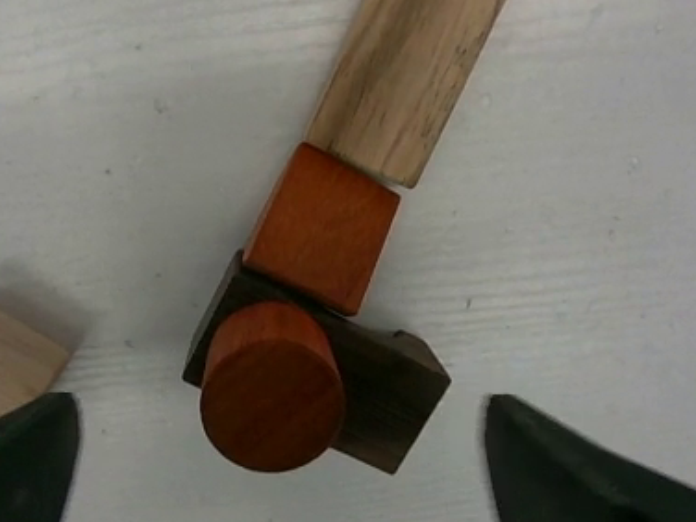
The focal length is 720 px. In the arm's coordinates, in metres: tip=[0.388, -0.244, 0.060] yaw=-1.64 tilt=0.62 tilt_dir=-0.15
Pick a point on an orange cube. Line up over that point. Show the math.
Orange cube: at (323, 228)
Where the gripper would land: (273, 437)
Gap right in the picture ≈ 0.013 m
Gap up in the picture ≈ 0.040 m
Picture right, in the arm's axes = (cos(yaw), sin(yaw)) = (cos(-1.64), sin(-1.64)) = (-0.069, -0.998)
Picture up, in the arm's axes = (-sin(yaw), cos(yaw)) = (0.998, -0.069)
Move = gap right × picture right + gap up × picture up = 0.013 × (-0.069, -0.998) + 0.040 × (0.998, -0.069) = (0.039, -0.016) m
Goal = tip + move = (0.388, -0.244) + (0.039, -0.016) = (0.427, -0.260) m
Distance to move = √(0.039² + (-0.016)²) = 0.042 m
Lined up before the move (within 0.02 m)? 0.042 ≥ 0.02, so no
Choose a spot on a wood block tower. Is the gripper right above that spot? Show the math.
Wood block tower: at (271, 387)
Where the gripper would land: (273, 437)
Gap right in the picture ≈ 0.000 m
Gap up in the picture ≈ 0.011 m
Picture right, in the arm's axes = (cos(yaw), sin(yaw)) = (cos(-1.64), sin(-1.64)) = (-0.069, -0.998)
Picture up, in the arm's axes = (-sin(yaw), cos(yaw)) = (0.998, -0.069)
Move = gap right × picture right + gap up × picture up = 0.000 × (-0.069, -0.998) + 0.011 × (0.998, -0.069) = (0.011, -0.001) m
Goal = tip + move = (0.388, -0.244) + (0.011, -0.001) = (0.399, -0.245) m
Distance to move = √(0.011² + (-0.001)²) = 0.011 m
Lined up (within 0.02 m)? 0.011 < 0.02, so yes
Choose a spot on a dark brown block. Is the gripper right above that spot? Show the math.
Dark brown block: at (391, 398)
Where the gripper would land: (273, 437)
Gap right in the picture ≈ 0.030 m
Gap up in the picture ≈ -0.001 m
Picture right, in the arm's axes = (cos(yaw), sin(yaw)) = (cos(-1.64), sin(-1.64)) = (-0.069, -0.998)
Picture up, in the arm's axes = (-sin(yaw), cos(yaw)) = (0.998, -0.069)
Move = gap right × picture right + gap up × picture up = 0.030 × (-0.069, -0.998) + (-0.001) × (0.998, -0.069) = (-0.003, -0.030) m
Goal = tip + move = (0.388, -0.244) + (-0.003, -0.030) = (0.385, -0.274) m
Distance to move = √((-0.003)² + (-0.030)²) = 0.030 m
Lined up (within 0.02 m)? 0.030 ≥ 0.02, so no
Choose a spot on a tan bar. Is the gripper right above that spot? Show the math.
Tan bar: at (415, 37)
Where the gripper would land: (273, 437)
Gap right in the picture ≈ 0.035 m
Gap up in the picture ≈ 0.085 m
Picture right, in the arm's axes = (cos(yaw), sin(yaw)) = (cos(-1.64), sin(-1.64)) = (-0.069, -0.998)
Picture up, in the arm's axes = (-sin(yaw), cos(yaw)) = (0.998, -0.069)
Move = gap right × picture right + gap up × picture up = 0.035 × (-0.069, -0.998) + 0.085 × (0.998, -0.069) = (0.082, -0.041) m
Goal = tip + move = (0.388, -0.244) + (0.082, -0.041) = (0.470, -0.285) m
Distance to move = √(0.082² + (-0.041)²) = 0.092 m
Lined up (within 0.02 m)? 0.092 ≥ 0.02, so no
